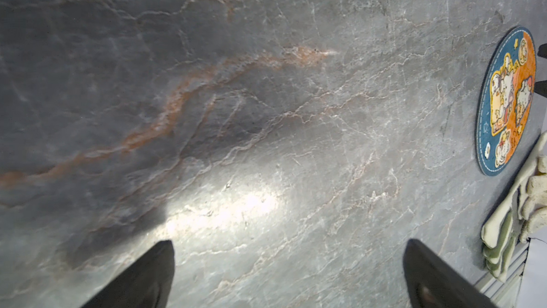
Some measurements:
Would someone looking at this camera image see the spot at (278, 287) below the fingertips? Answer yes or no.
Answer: Yes.
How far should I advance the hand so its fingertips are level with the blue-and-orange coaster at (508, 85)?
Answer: 21.5 centimeters.
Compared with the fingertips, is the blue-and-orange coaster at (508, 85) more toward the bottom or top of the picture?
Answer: Top.
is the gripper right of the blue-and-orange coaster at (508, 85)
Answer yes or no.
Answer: No.
